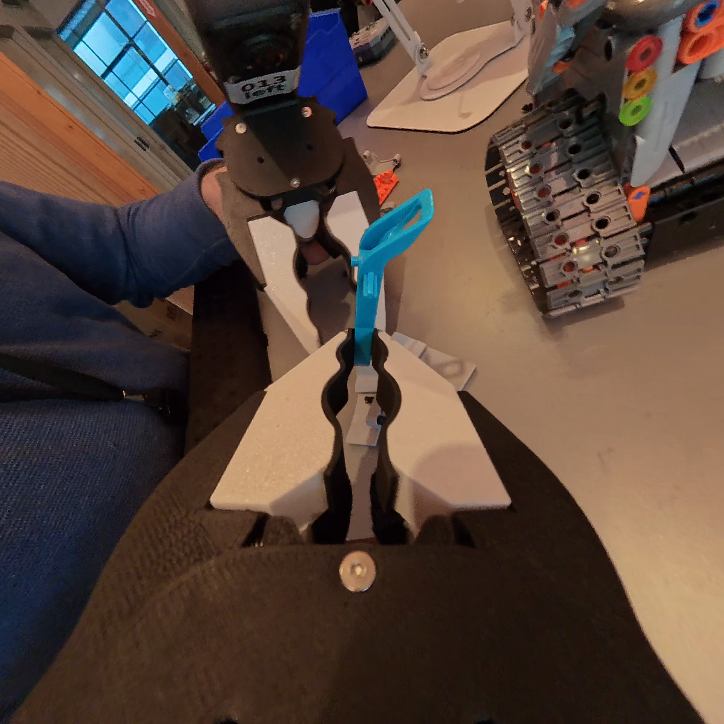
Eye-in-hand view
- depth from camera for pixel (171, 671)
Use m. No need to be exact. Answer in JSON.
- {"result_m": 0.04}
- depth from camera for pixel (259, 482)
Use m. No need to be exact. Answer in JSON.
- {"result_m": 0.07}
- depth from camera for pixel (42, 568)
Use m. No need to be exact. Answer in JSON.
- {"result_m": 0.18}
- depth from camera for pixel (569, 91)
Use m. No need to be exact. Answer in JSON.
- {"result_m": 0.14}
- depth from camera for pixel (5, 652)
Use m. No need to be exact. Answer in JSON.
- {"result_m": 0.17}
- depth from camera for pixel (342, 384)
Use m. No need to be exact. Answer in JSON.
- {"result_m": 0.10}
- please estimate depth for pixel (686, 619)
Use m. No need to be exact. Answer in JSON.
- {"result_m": 0.10}
